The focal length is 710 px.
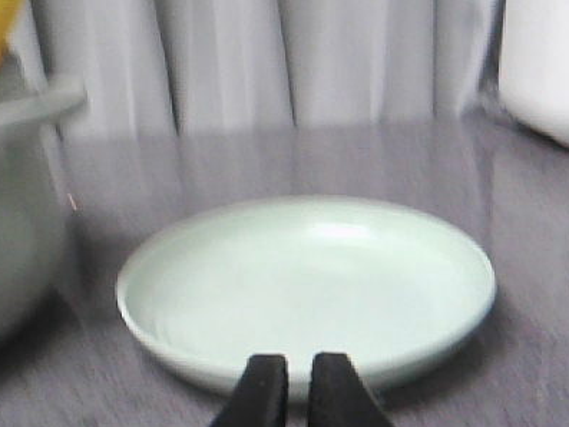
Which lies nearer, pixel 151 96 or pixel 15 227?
pixel 15 227

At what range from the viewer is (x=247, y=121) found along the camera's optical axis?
0.783 m

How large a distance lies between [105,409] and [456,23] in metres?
0.579

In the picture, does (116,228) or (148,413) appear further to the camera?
(116,228)

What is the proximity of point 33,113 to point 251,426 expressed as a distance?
27.8 cm

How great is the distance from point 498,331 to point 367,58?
1.511 ft

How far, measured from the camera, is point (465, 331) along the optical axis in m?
0.318

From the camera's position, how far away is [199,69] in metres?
0.774

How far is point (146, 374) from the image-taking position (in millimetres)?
349

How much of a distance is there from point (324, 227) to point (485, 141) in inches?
11.60

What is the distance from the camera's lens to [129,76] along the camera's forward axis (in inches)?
29.58

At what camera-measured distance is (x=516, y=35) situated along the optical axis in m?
0.664

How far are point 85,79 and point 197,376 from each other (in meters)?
0.529

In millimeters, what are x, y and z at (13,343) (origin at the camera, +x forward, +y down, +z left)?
(387, 70, 145)

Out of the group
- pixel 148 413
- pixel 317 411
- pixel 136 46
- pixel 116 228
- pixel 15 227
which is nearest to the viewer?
pixel 317 411

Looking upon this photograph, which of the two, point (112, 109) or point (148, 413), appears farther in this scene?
point (112, 109)

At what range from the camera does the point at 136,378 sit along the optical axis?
34.7 centimetres

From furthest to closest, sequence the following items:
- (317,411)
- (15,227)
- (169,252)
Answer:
1. (169,252)
2. (15,227)
3. (317,411)

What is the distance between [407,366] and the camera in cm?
30.3

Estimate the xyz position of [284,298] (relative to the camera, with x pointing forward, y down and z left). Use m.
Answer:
(0.401, 0.048, 0.000)

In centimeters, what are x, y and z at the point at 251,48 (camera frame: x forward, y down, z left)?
(74.5, -17.1, 3.4)

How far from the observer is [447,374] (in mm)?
334

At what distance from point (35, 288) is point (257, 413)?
0.304 metres
